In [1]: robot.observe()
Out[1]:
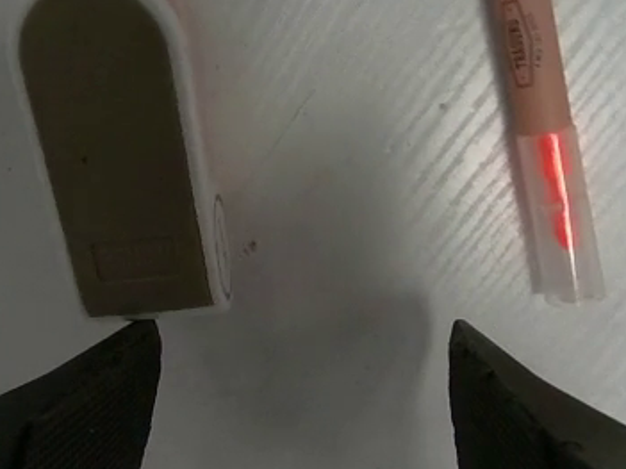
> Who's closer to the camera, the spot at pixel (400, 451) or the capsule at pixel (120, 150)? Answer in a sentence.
When the spot at pixel (400, 451) and the capsule at pixel (120, 150) are compared by distance to the camera, the closer is the capsule at pixel (120, 150).
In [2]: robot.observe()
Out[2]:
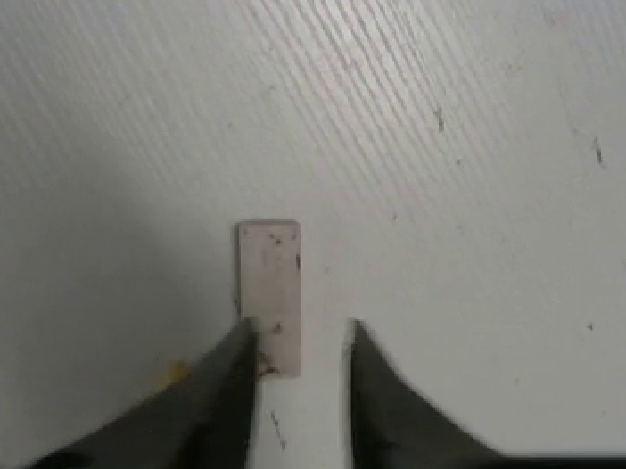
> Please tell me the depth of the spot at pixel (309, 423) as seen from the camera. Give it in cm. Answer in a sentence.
The distance from the camera to the spot at pixel (309, 423) is 25.7cm.
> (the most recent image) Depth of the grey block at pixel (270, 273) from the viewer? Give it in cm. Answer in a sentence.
The estimated depth of the grey block at pixel (270, 273) from the camera is 23.3cm.
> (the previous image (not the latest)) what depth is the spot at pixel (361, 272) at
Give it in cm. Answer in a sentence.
The distance between the lens and the spot at pixel (361, 272) is 15.9cm.
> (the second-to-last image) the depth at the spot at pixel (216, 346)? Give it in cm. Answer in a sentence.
The range from the camera to the spot at pixel (216, 346) is 16.3cm.
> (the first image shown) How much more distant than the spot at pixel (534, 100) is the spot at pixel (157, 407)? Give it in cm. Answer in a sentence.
Along the depth axis, the spot at pixel (157, 407) lies beyond the spot at pixel (534, 100) by 2.3cm.
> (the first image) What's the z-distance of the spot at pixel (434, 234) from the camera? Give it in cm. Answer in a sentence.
The depth of the spot at pixel (434, 234) is 15.7cm.
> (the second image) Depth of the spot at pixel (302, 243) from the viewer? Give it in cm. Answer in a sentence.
Along the camera's viewing axis, the spot at pixel (302, 243) is 24.3cm out.
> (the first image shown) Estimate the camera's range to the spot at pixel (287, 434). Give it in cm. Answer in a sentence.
Along the camera's viewing axis, the spot at pixel (287, 434) is 16.7cm out.
